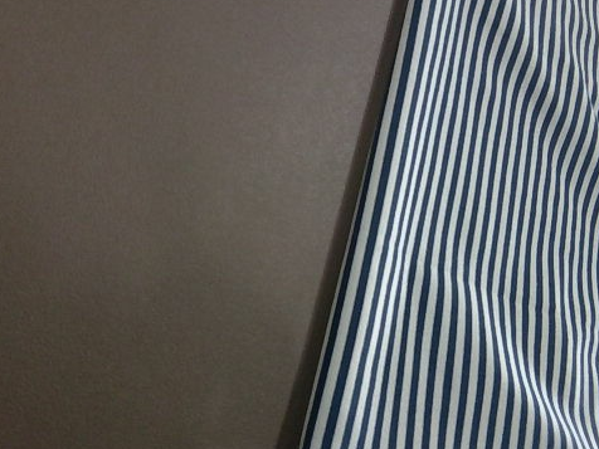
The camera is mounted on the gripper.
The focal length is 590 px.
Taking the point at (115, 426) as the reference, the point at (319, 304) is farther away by 34 millimetres.
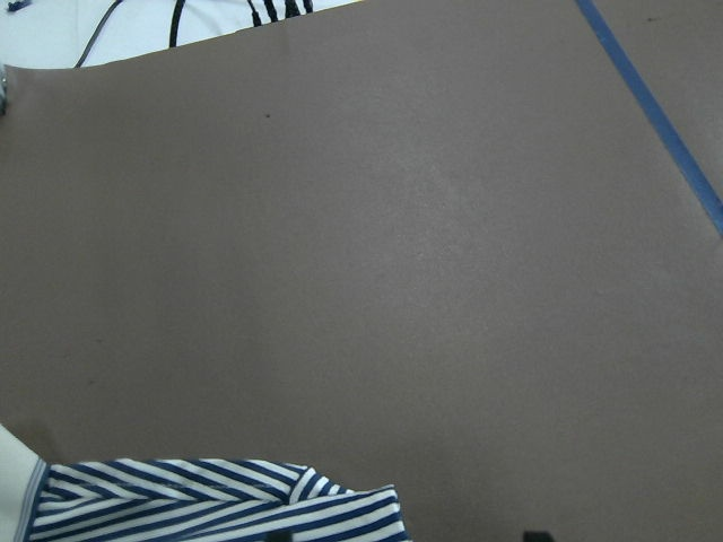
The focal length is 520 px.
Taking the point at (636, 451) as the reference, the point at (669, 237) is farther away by 41 millimetres.
